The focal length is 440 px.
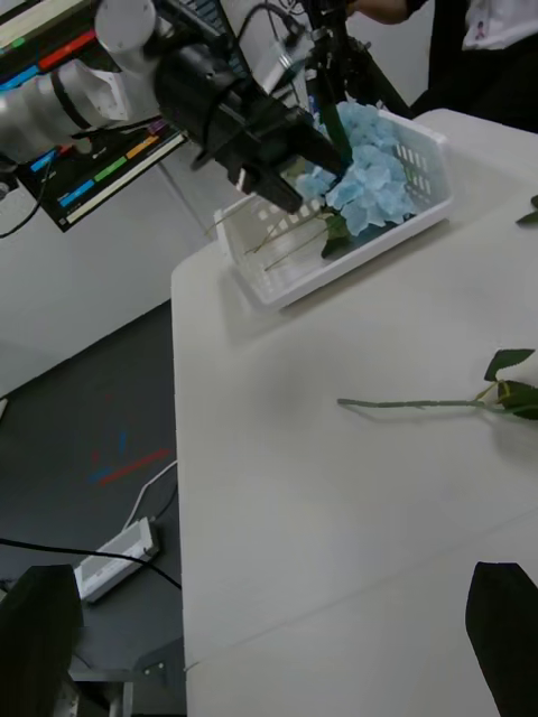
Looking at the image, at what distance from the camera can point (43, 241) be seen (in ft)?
7.669

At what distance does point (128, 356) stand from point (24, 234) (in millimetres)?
832

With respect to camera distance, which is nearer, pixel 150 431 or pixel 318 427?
pixel 318 427

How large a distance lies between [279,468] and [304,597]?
0.487ft

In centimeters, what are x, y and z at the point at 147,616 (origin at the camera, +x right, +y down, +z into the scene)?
(-35.3, 78.3, 133.0)

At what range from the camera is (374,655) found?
1.141 feet

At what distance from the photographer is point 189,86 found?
44.7 centimetres

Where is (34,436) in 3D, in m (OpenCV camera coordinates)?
(-1.266, 0.423, 2.421)

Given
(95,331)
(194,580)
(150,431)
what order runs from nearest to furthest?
(194,580), (150,431), (95,331)

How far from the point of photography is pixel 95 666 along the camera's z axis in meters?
1.304

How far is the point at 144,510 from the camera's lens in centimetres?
163.0

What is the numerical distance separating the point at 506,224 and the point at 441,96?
38.71 inches

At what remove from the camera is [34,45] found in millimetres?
1539

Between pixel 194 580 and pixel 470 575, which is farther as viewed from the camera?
pixel 194 580

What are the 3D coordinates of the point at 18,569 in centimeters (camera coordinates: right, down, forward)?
(-99.8, 85.6, 177.7)

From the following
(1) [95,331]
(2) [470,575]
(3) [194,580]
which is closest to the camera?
(2) [470,575]

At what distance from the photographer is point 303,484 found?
0.490 metres

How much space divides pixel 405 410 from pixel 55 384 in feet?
8.718

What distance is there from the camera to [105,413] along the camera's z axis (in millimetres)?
2218

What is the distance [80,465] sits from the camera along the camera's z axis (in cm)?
202.8

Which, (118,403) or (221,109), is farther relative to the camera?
(118,403)

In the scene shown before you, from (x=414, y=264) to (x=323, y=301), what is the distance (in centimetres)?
14.5

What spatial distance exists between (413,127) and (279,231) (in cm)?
31.7
